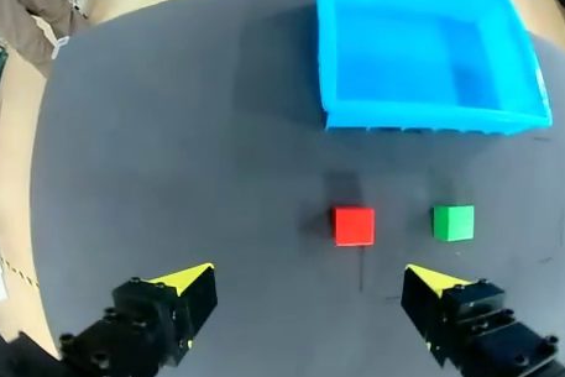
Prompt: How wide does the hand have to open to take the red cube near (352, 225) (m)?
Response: 0.034 metres

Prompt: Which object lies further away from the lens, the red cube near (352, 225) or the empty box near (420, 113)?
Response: the red cube

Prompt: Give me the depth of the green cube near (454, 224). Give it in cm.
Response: 19.7 centimetres

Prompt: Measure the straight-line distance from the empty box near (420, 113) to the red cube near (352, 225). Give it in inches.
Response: 3.9 inches

